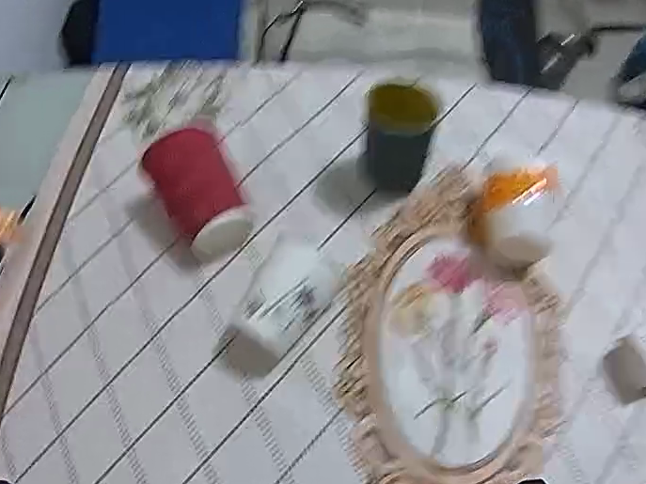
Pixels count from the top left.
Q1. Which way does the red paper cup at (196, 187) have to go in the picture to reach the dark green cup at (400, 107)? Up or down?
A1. up

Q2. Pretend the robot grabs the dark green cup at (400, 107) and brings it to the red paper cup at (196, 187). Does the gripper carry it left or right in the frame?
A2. left

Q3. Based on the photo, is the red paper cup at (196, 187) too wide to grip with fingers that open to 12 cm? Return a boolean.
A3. false

